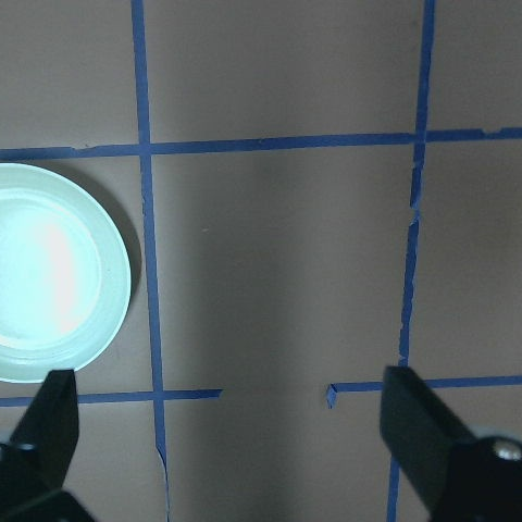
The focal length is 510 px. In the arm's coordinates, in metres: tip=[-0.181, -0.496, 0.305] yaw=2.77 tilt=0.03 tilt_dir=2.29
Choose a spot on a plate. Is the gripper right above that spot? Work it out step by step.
Plate: at (16, 277)
Where the gripper would land: (201, 226)
Gap right in the image ≈ -0.170 m
Gap up in the image ≈ -0.044 m
Image right, in the arm's axes = (cos(yaw), sin(yaw)) = (cos(2.77), sin(2.77)) = (-0.932, 0.363)
Image up, in the arm's axes = (-sin(yaw), cos(yaw)) = (-0.363, -0.932)
Move = gap right · image right + gap up · image up = -0.170 · (-0.932, 0.363) + (-0.044) · (-0.363, -0.932) = (0.174, -0.021) m
New position = tip + move = (-0.181, -0.496) + (0.174, -0.021) = (-0.007, -0.517) m
Length of the move = √(0.174² + (-0.021)²) = 0.175 m
Lined up (within 0.02 m)? 0.175 ≥ 0.02, so no
